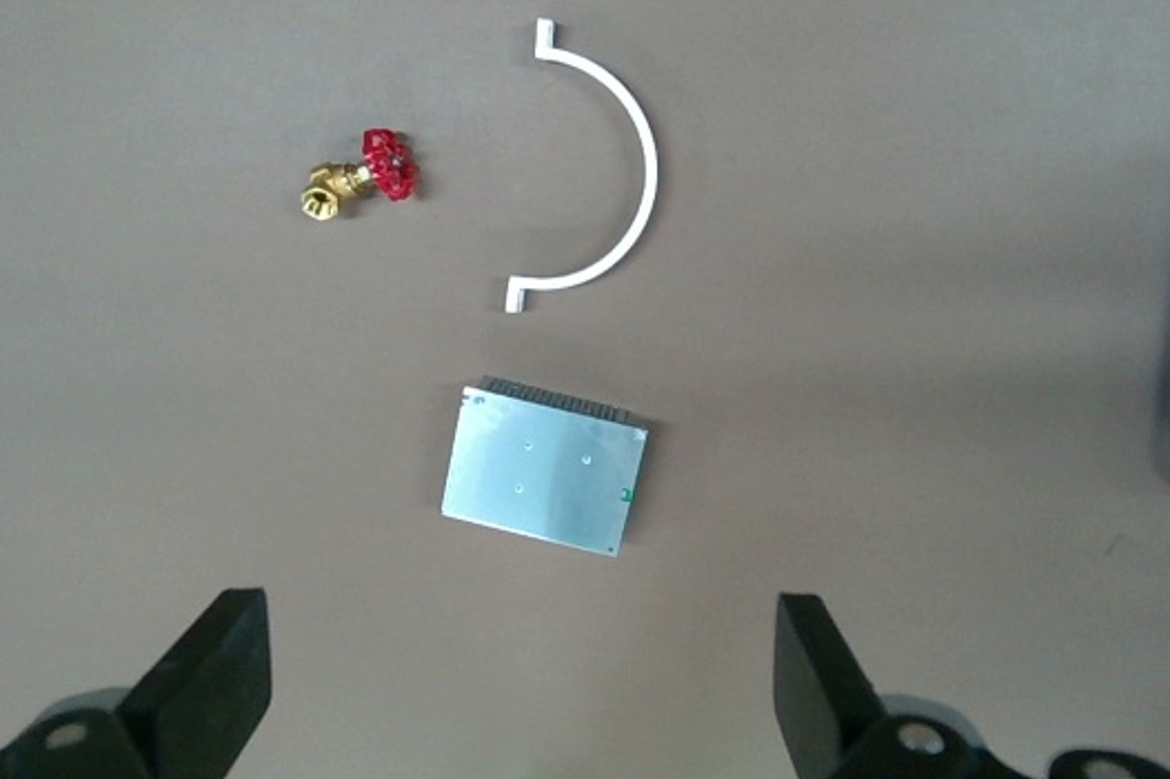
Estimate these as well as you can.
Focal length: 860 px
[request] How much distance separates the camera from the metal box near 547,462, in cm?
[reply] 60.3 cm from the camera.
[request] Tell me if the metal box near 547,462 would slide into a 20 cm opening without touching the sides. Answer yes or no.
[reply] yes
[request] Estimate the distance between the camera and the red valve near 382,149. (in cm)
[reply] Roughly 57.1 cm.
